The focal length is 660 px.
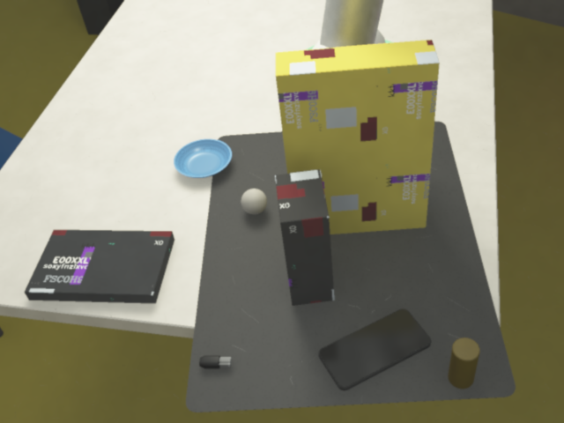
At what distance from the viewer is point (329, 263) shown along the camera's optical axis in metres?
0.886

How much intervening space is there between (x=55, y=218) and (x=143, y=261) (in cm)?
21.5

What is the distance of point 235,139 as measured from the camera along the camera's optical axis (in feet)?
4.008

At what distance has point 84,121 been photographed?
1307mm

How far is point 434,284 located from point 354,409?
0.994m

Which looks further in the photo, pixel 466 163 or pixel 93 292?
pixel 466 163

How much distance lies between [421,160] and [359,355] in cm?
28.2

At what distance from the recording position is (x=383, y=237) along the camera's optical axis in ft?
3.345

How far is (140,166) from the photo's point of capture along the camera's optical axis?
47.05 inches

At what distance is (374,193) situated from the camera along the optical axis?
971 millimetres

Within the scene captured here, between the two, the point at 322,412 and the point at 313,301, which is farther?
the point at 322,412

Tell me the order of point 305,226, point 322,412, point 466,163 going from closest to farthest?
point 305,226, point 466,163, point 322,412

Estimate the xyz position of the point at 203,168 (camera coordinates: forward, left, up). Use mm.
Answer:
(1167, 138, 75)

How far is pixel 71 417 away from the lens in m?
1.909

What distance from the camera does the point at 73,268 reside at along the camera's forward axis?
1.009 meters

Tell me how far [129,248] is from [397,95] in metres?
0.467

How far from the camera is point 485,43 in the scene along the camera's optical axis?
1367mm

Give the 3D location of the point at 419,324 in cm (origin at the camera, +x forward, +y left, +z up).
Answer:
(89.3, -18.5, -15.3)

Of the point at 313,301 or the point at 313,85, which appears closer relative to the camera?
the point at 313,85

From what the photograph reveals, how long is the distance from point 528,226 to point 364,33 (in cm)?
153.0

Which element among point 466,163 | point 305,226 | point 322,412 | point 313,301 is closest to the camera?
point 305,226

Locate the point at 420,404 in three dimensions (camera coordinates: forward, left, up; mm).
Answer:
(1826, -383, -534)

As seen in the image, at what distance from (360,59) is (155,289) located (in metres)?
0.437
